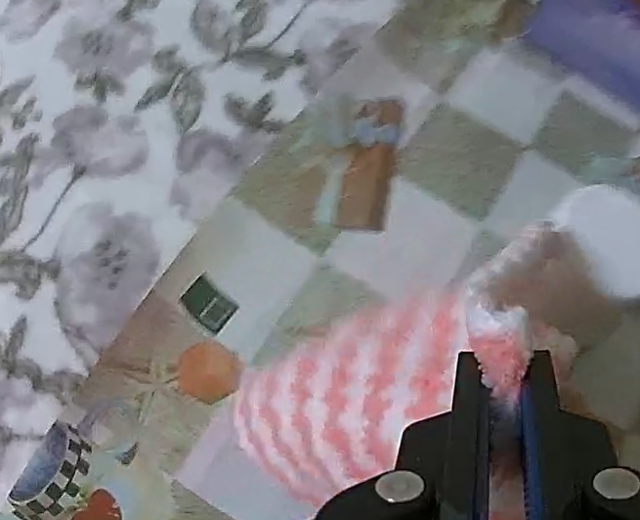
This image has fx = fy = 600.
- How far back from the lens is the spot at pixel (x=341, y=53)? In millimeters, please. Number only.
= 375
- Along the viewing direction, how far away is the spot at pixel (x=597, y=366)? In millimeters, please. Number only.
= 293
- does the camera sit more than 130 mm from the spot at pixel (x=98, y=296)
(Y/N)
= Y
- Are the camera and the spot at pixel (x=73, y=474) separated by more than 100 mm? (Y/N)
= Y
